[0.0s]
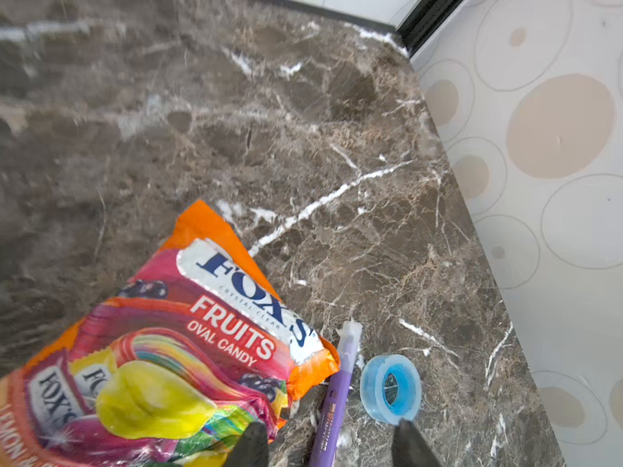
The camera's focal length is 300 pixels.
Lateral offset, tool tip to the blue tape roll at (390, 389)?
Estimate: 4.9 centimetres to the right.

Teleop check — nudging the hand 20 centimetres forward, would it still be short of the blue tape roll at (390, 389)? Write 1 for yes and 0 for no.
0

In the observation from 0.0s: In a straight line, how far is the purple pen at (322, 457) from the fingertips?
12.3 centimetres away.

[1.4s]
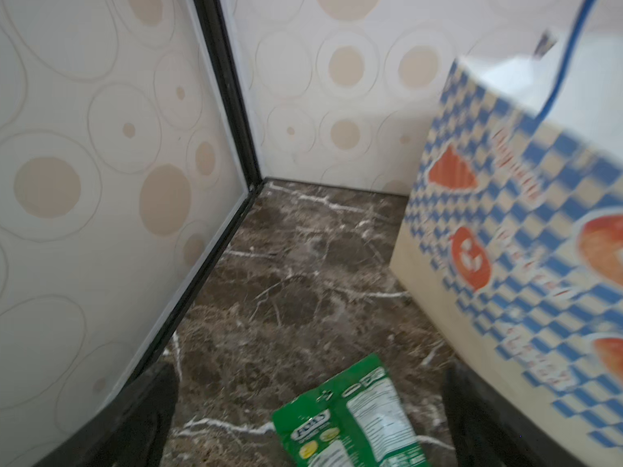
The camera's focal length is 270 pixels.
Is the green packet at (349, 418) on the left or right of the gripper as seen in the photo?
Right!

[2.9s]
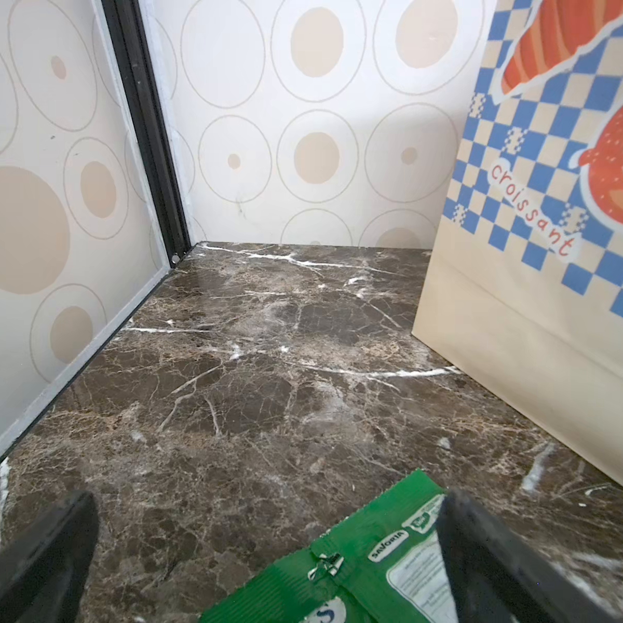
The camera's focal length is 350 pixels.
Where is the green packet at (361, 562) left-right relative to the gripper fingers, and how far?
Looks like 4.2 centimetres to the right.

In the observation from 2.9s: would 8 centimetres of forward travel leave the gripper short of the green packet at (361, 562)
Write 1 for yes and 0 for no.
0

